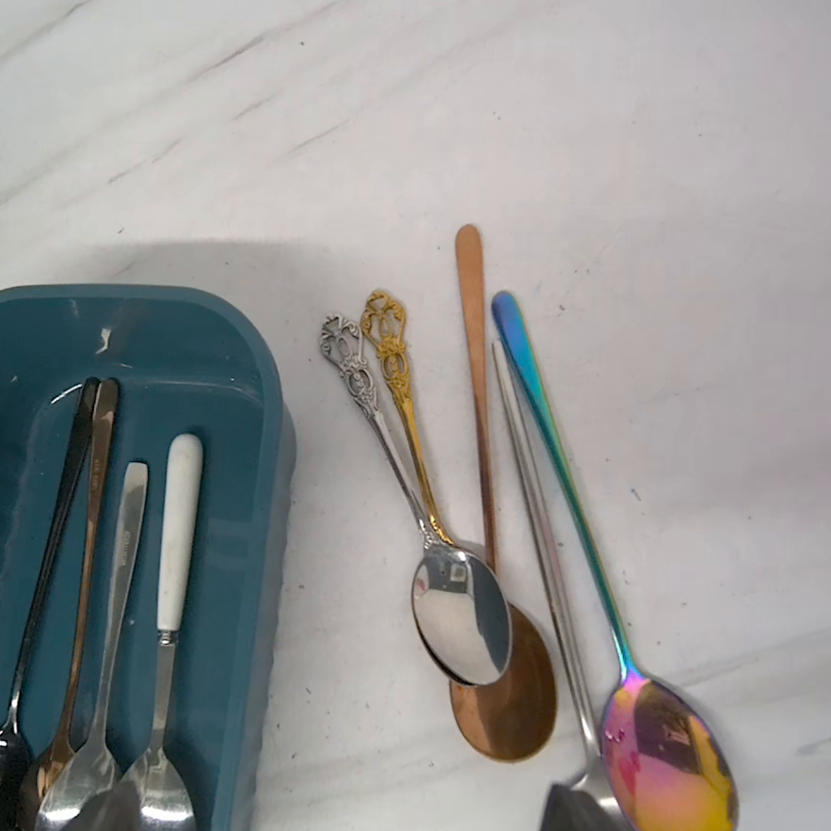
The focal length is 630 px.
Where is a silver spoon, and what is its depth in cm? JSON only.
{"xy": [461, 608], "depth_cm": 23.9}
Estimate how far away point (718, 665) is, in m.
0.235
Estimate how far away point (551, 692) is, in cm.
23.6
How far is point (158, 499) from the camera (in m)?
0.299
